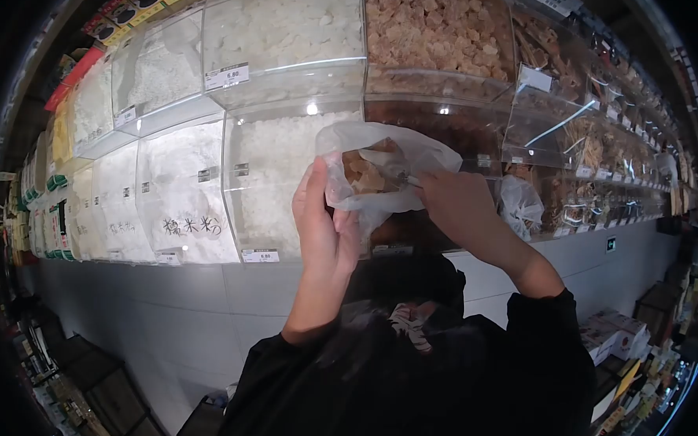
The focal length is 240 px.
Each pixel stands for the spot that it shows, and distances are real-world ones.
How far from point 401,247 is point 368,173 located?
0.838ft

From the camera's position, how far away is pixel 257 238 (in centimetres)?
62.7

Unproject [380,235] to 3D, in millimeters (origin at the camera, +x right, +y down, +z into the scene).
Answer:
(77, 42, 580)

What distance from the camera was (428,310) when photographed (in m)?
0.355

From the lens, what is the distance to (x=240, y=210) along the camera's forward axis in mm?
613

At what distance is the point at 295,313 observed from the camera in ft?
0.997

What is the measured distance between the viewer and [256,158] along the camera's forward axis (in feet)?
2.009

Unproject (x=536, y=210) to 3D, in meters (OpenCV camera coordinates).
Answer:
(0.604, -0.029, 0.613)

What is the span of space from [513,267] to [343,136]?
276 millimetres

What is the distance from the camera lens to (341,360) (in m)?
0.237

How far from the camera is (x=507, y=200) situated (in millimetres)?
546

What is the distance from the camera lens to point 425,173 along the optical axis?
0.316 m

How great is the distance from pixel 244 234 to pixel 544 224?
3.339ft

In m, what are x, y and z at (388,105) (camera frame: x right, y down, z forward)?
(0.095, -0.279, 0.551)

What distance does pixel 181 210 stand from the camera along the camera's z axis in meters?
0.600

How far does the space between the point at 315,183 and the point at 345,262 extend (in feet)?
0.298
